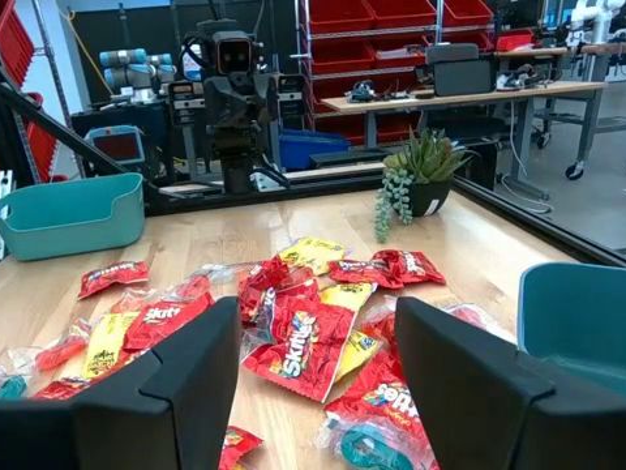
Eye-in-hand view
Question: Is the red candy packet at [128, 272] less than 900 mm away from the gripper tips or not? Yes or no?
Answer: yes

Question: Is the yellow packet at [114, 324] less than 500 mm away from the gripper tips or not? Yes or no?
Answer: yes

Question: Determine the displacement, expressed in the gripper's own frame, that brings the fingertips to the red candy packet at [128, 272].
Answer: 196 mm left, then 161 mm down, then 369 mm forward

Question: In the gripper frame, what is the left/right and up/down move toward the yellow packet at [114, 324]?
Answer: 167 mm left, then 157 mm down

